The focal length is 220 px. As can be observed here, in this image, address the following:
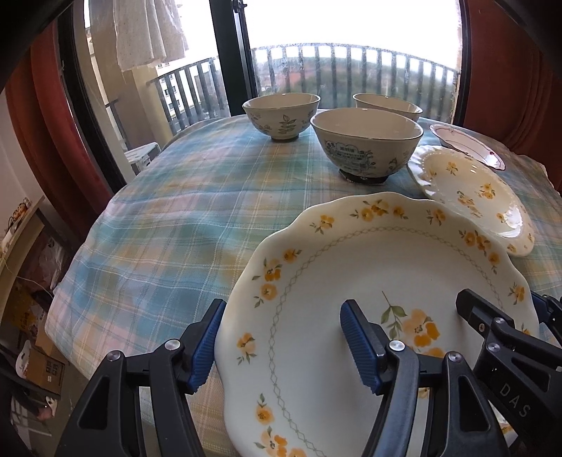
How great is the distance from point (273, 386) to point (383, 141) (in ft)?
0.637

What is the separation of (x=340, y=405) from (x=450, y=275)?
11.8 centimetres

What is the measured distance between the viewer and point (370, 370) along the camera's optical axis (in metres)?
0.068

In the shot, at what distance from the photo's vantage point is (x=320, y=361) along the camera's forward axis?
105 millimetres

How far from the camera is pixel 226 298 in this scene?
15.6cm

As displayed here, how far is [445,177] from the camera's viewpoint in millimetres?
223

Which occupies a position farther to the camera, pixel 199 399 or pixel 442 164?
pixel 442 164

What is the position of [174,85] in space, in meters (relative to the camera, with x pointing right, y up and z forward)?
(-1.140, 1.675, 1.576)

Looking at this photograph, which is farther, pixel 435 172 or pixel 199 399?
pixel 435 172

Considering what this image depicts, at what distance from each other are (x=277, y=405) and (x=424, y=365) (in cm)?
6.9

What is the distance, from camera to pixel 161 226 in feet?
0.717

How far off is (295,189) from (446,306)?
7.37 inches

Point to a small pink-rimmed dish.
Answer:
[467,144]

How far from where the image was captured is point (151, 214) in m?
0.237

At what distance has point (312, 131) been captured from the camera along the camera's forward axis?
0.347m

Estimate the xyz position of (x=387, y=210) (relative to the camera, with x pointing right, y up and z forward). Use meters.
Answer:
(0.078, 0.027, 0.148)

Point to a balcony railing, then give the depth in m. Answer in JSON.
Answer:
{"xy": [351, 70], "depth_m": 1.365}

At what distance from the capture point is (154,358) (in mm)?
61

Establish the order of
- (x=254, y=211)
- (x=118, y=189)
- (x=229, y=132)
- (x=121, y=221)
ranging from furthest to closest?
(x=118, y=189) > (x=229, y=132) > (x=121, y=221) > (x=254, y=211)
